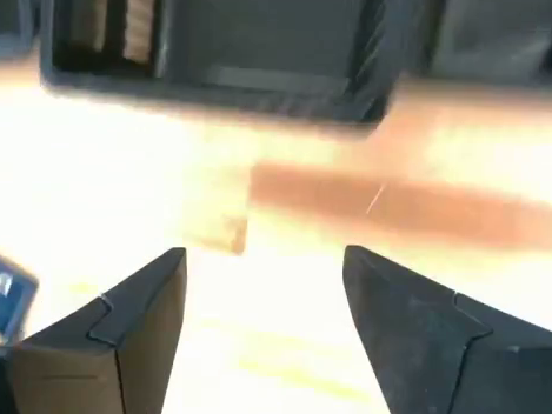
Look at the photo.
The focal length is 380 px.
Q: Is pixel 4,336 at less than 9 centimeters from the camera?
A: No.
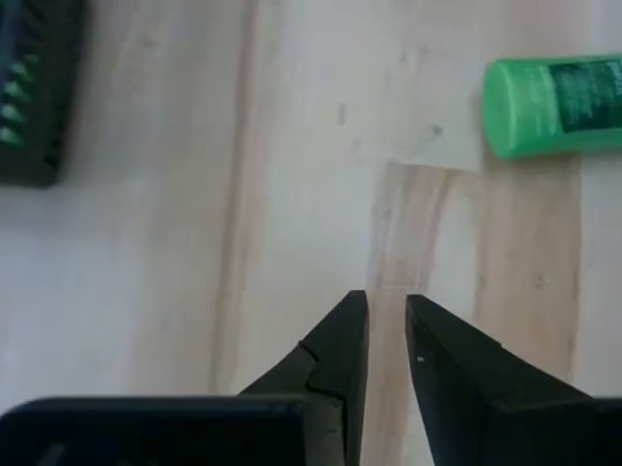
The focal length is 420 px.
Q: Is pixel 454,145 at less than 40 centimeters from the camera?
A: Yes.
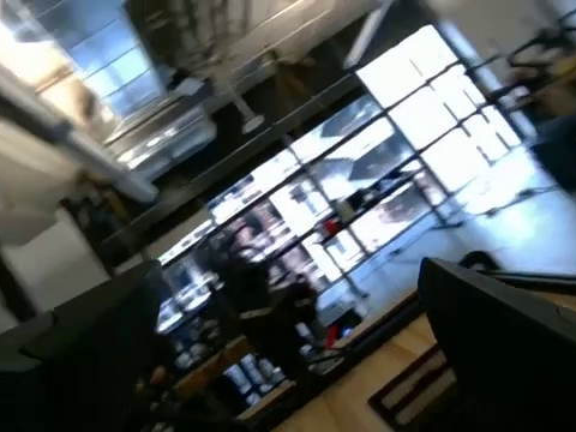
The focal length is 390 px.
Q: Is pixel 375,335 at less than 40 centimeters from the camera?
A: No.
